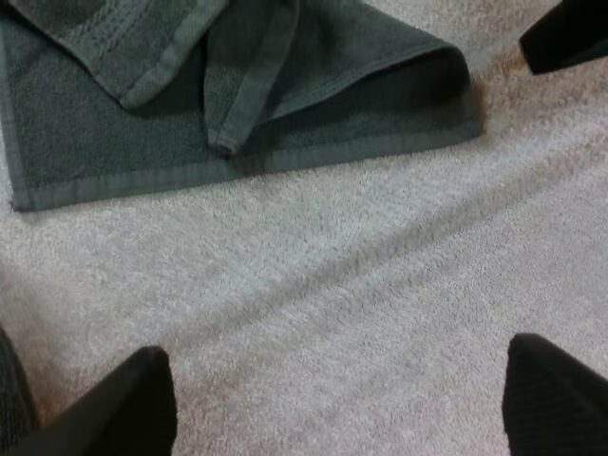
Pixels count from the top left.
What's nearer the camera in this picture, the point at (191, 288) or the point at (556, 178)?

The point at (191, 288).

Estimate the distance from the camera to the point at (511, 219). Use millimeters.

378 mm.

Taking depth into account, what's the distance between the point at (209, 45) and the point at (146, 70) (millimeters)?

40 mm.

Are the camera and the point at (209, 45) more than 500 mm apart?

No.

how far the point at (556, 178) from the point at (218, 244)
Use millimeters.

229 mm.

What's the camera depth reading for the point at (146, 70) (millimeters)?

344 mm.

